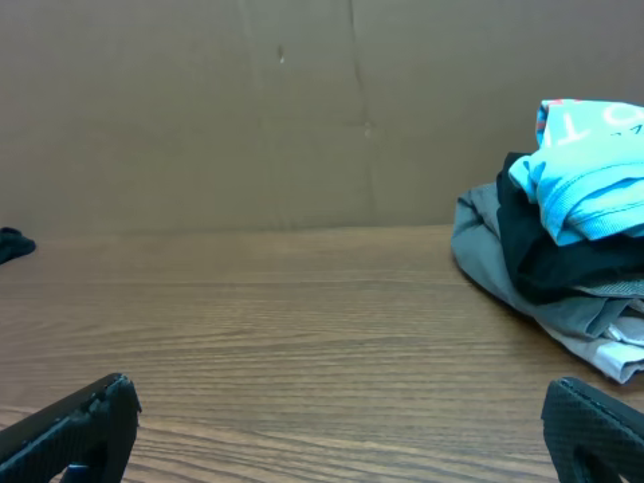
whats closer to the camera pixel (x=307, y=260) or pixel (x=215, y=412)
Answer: Pixel (x=215, y=412).
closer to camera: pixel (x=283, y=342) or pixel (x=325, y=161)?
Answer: Pixel (x=283, y=342).
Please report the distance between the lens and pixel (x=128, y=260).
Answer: 663 mm.
